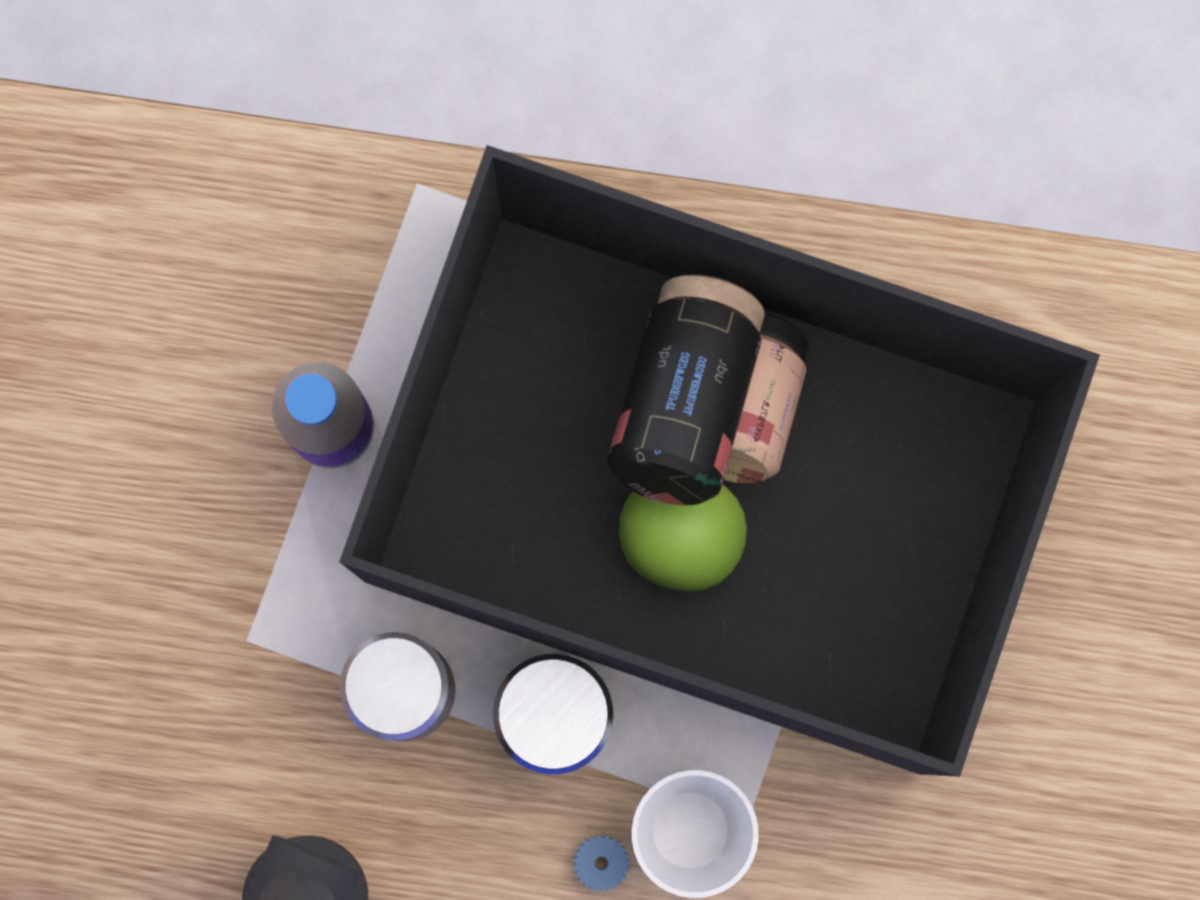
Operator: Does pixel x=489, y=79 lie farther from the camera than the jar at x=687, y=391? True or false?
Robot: true
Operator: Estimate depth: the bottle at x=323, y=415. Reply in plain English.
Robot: About 1.91 m from the camera.
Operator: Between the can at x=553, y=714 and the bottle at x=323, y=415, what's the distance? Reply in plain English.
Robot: ~0.23 m
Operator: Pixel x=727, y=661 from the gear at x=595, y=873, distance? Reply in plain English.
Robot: About 0.16 m, straight-line.
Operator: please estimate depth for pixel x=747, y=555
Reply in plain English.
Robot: I'd say 2.06 m.
